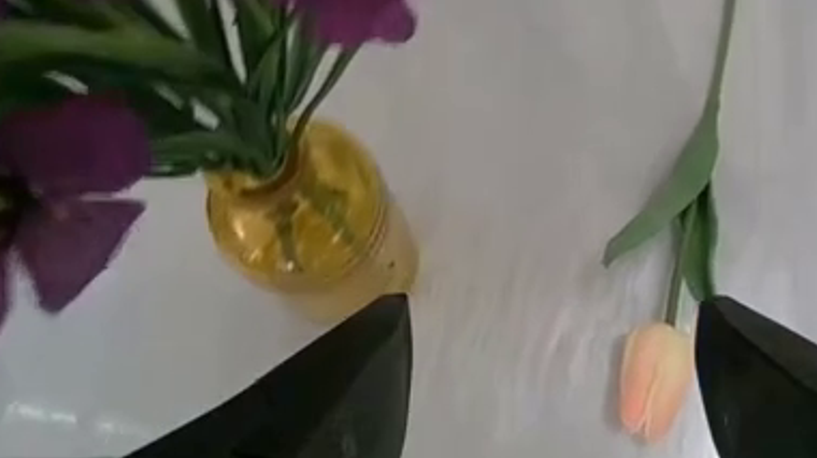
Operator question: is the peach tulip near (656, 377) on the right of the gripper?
Yes.
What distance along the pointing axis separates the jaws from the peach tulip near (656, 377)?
Approx. 142 millimeters.
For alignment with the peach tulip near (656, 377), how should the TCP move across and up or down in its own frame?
Right by 55 millimeters, down by 104 millimeters.
